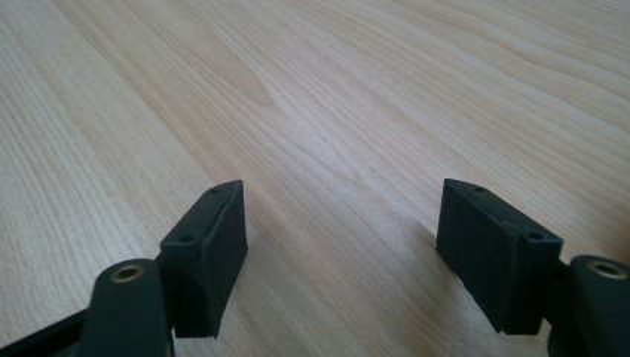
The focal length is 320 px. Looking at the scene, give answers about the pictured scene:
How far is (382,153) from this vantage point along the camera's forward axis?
12.4 cm

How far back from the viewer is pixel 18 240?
0.349 ft

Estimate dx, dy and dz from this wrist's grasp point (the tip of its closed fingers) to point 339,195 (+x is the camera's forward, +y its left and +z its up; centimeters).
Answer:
(0.2, 0.0, 0.0)

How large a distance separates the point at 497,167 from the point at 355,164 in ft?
0.173

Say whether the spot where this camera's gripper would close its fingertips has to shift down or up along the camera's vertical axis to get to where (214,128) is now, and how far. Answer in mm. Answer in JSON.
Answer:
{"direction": "up", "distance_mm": 27}

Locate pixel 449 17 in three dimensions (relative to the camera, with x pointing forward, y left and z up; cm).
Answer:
(16.8, -7.1, 8.5)

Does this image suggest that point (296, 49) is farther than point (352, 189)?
Yes

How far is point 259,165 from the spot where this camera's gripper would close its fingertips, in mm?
33

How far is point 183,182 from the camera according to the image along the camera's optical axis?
0.118 meters

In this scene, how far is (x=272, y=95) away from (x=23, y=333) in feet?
0.373

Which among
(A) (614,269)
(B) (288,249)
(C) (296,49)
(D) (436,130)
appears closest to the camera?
(A) (614,269)

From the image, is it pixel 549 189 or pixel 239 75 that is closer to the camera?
pixel 549 189

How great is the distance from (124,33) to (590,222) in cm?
21.7

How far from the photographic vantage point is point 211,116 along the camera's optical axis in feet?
0.438

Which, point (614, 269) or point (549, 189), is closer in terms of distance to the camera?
point (614, 269)

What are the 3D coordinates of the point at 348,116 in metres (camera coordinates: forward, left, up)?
(0.133, -0.014, 0.025)

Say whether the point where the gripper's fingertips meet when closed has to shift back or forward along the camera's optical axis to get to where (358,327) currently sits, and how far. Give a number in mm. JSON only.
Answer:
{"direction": "back", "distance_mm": 20}

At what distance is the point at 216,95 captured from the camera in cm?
14.0

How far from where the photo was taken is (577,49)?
0.155 m

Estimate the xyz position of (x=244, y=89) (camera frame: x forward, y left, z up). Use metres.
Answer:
(0.142, 0.031, 0.039)

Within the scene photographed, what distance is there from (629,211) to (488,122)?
5.5 cm

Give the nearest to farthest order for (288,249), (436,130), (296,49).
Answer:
(288,249), (436,130), (296,49)

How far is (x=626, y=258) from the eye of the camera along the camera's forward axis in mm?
103

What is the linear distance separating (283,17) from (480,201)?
140 mm

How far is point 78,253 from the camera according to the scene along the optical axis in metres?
0.104

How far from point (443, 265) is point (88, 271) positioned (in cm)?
11.2

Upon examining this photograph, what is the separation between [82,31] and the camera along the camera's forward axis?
164 mm
